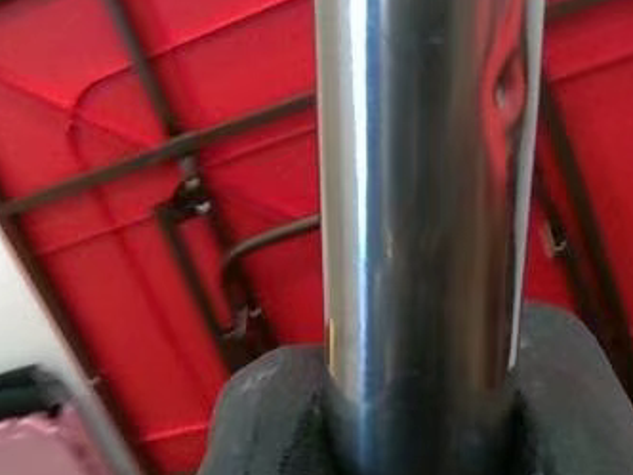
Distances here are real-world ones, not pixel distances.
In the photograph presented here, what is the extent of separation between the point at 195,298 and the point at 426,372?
809mm

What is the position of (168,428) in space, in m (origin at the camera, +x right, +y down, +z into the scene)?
(-0.194, 0.251, 1.029)

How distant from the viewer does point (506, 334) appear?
0.225ft

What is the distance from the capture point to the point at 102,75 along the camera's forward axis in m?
0.848

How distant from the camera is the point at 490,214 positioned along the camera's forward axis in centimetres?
6.3

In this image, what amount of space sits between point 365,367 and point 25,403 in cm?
114.4

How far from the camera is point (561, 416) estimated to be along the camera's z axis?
0.230 feet

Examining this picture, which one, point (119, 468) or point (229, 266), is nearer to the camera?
point (229, 266)

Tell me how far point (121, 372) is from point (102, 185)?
0.259 meters

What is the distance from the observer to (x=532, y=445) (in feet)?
0.226

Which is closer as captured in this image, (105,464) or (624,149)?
(624,149)

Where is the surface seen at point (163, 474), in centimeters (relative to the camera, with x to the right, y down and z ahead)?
(-20.8, 32.1, 106.1)

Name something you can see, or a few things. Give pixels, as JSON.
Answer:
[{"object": "broom pole", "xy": [420, 149]}]

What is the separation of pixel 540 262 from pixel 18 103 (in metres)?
0.609

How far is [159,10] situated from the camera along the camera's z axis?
0.804m

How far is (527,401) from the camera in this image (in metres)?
0.073

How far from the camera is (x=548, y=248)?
78.9 cm

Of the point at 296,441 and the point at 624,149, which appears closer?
the point at 296,441
